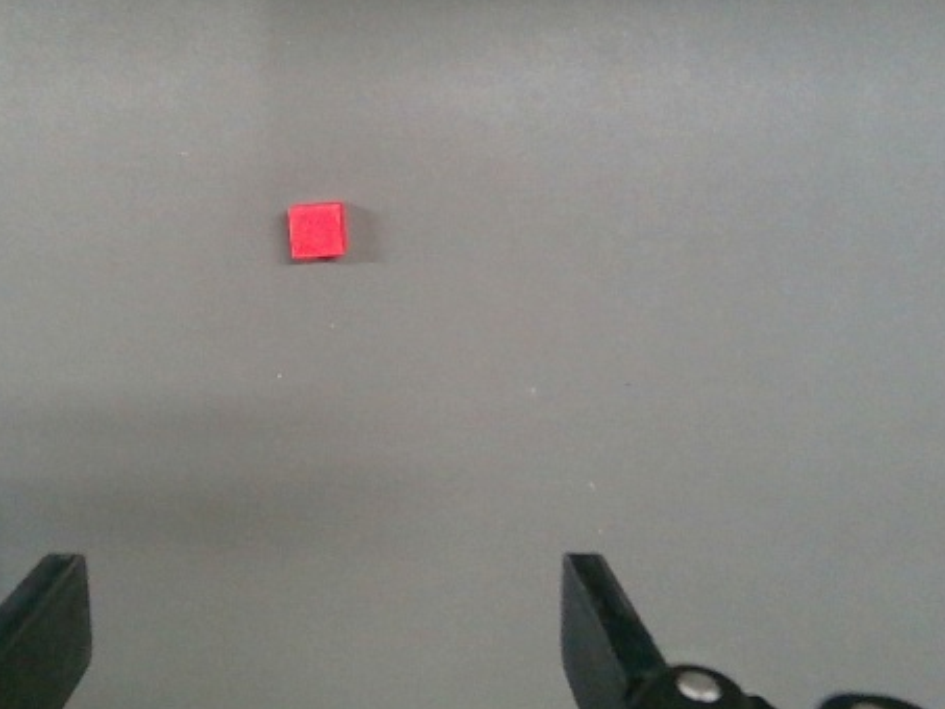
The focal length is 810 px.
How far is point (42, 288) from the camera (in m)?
0.609
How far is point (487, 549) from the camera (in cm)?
61.7
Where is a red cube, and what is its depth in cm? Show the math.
Location: (318, 224)
Endpoints: (317, 203), (317, 259)
Span in the image = 259 - 203 = 56 px
True span ≈ 4.0 cm
Distance = focal length × true span / span in the image = 810 × 4.0 / 56 = 57.9 cm
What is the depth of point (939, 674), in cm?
61.0
